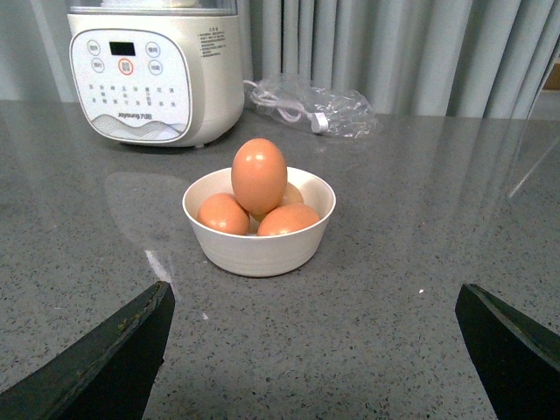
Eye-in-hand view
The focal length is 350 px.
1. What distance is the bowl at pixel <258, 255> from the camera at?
Approx. 0.240 metres
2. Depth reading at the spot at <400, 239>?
Approx. 0.309 metres
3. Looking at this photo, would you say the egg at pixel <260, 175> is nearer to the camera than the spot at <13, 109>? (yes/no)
Yes
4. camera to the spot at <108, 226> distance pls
Approx. 0.322 metres
